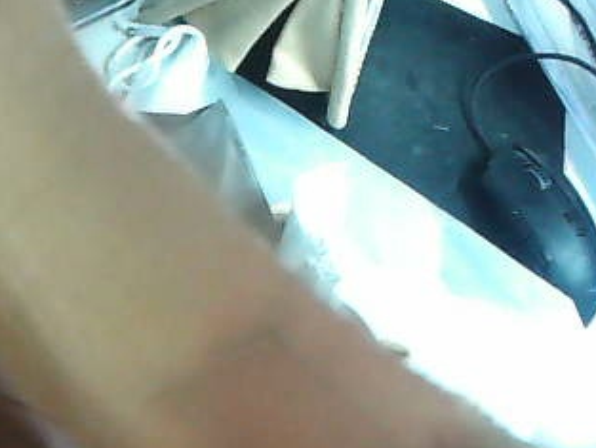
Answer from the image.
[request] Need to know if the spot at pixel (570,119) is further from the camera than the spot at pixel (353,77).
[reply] Yes
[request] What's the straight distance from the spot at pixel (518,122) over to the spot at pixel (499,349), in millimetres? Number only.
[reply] 164
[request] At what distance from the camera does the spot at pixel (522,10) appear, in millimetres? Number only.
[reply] 615
